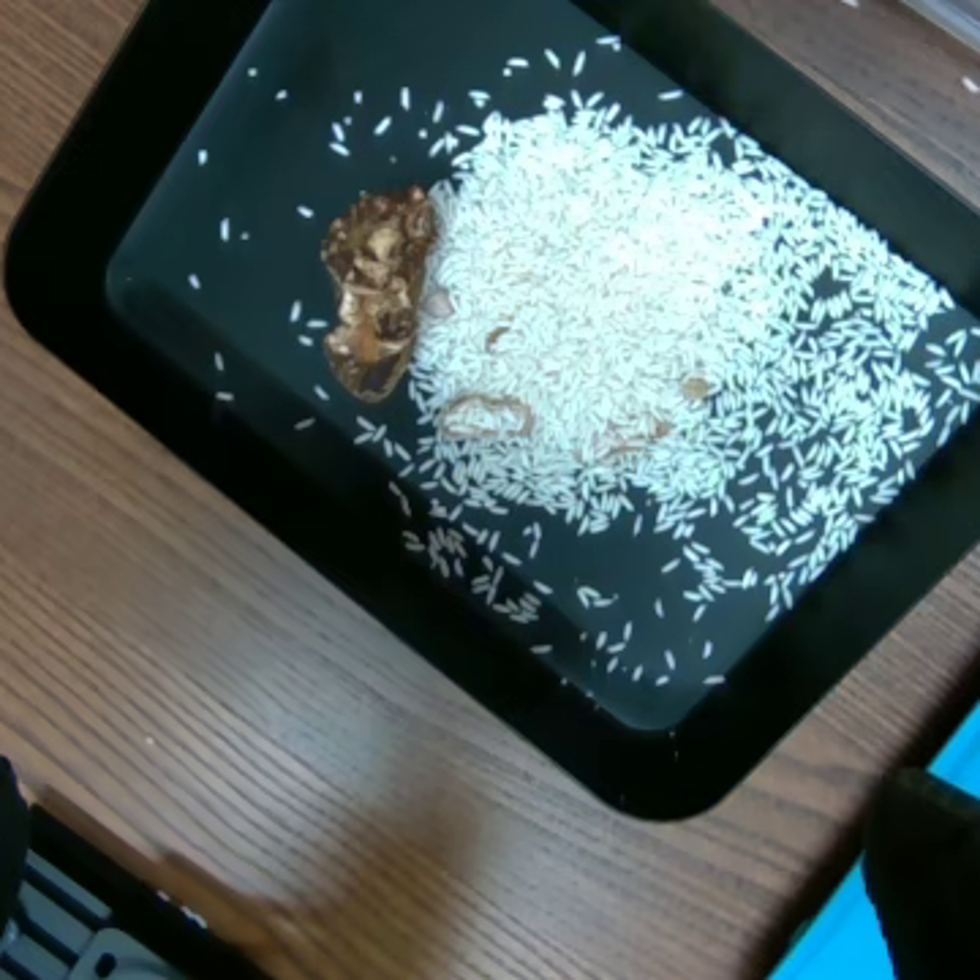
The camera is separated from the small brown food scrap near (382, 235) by 25.4 centimeters.
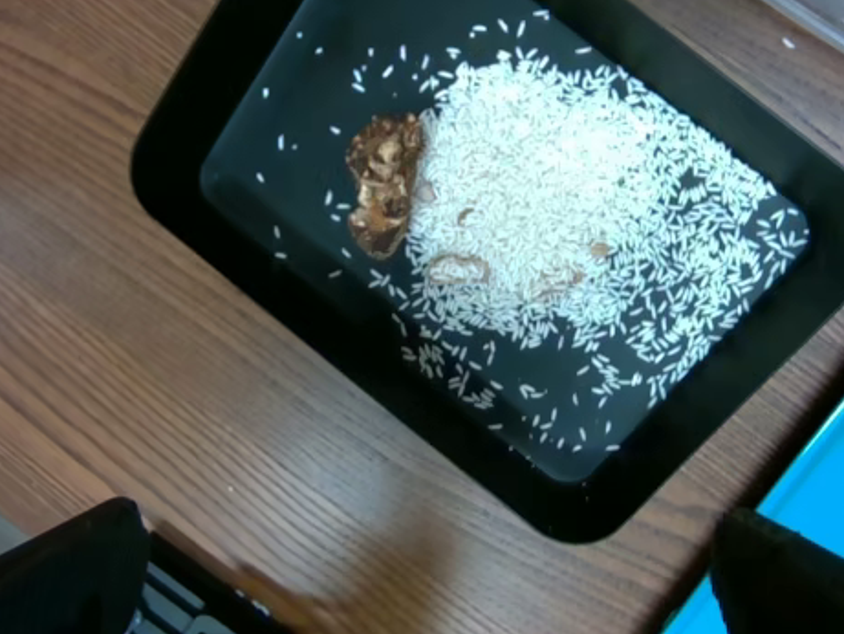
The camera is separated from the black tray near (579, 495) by 28.6 centimeters.
